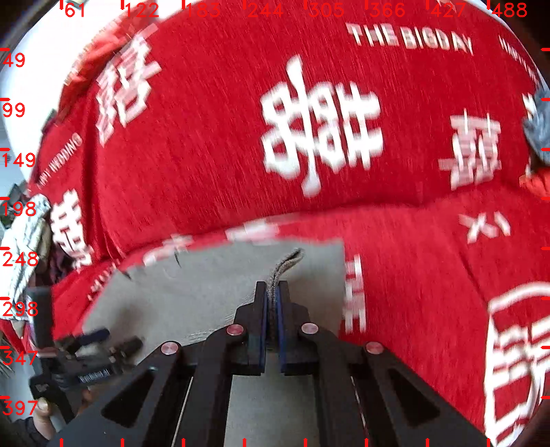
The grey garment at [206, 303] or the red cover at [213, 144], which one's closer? The grey garment
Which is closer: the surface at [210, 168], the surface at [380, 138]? The surface at [380, 138]
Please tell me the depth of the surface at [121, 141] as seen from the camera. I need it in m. 0.339 m
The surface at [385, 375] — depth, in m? 0.057 m
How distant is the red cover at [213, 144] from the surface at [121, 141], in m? 0.235 m
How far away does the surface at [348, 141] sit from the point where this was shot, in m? 0.276 m
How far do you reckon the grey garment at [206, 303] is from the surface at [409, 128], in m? 0.400 m
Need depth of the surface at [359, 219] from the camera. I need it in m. 0.314 m
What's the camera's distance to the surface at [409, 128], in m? 0.257 m
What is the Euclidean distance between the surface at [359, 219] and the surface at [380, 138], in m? 0.135 m
